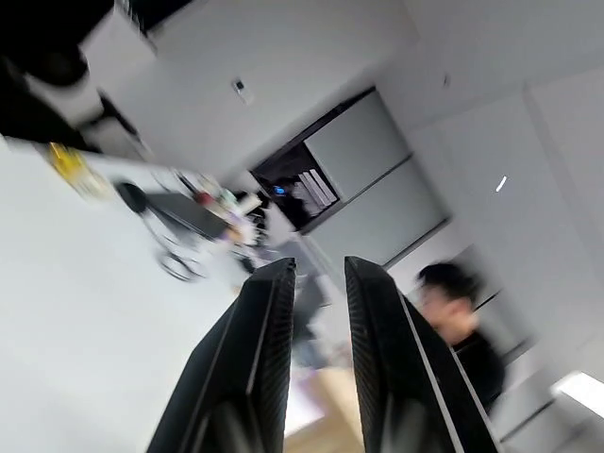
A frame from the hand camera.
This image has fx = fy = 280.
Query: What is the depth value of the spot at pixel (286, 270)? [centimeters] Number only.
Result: 8.4
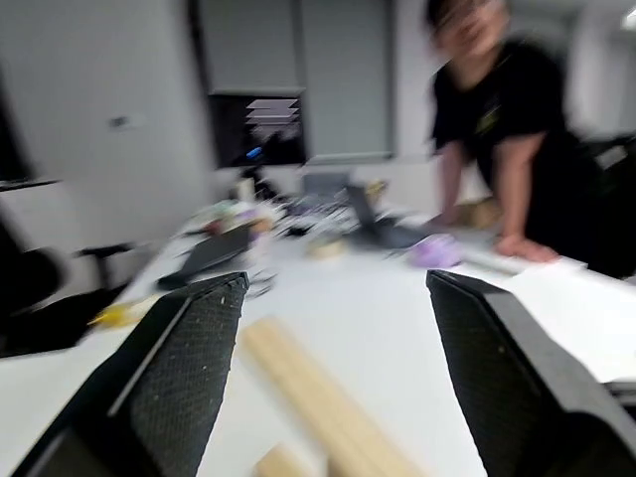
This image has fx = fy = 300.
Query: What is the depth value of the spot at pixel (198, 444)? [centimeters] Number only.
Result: 6.9
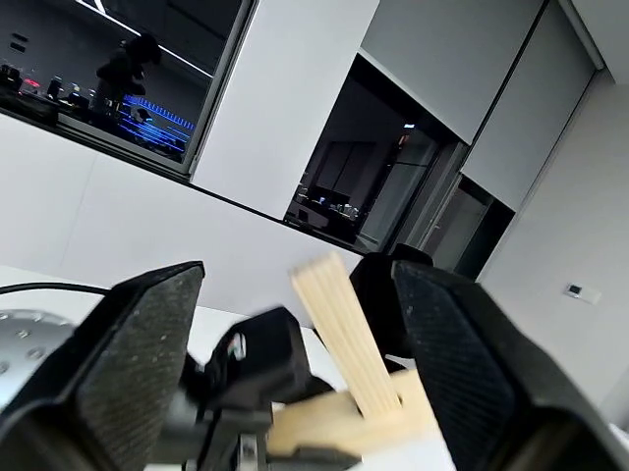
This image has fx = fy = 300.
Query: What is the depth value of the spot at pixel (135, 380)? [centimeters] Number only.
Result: 6.5
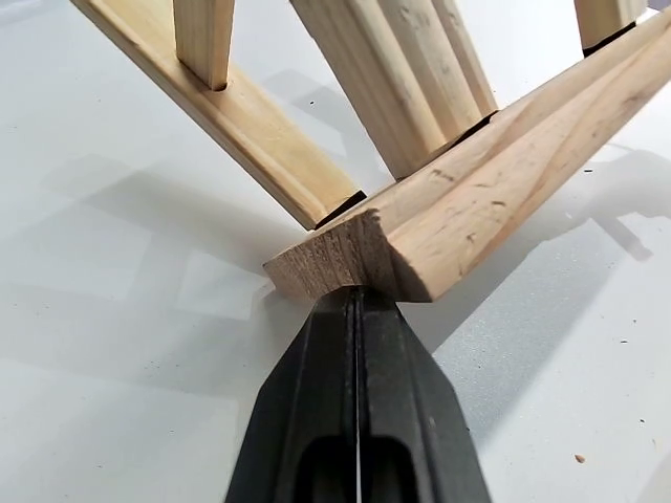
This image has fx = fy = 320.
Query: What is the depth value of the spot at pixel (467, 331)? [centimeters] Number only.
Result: 17.7
